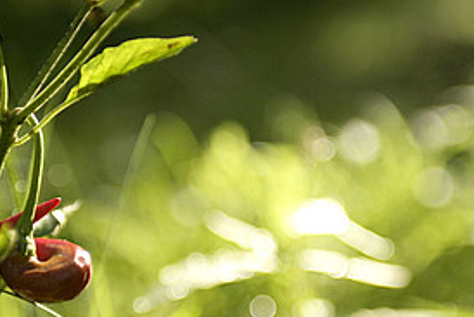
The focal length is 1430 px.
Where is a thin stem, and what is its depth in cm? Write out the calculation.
Location: (76, 59)
Opposite edges: (25, 116), (132, 2)
Size in the image = sqrt((132 - 25)^2 + (116 - 2)^2) = 156 px
True size ≈ 3.9 cm
Distance from the camera = focal length * true size / size in the image = 1430 * 3.9 / 156 = 35.8 cm
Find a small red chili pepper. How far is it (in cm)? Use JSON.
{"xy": [47, 265], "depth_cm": 36.6}
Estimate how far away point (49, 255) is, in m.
0.375
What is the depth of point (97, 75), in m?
0.358
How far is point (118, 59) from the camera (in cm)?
35.4
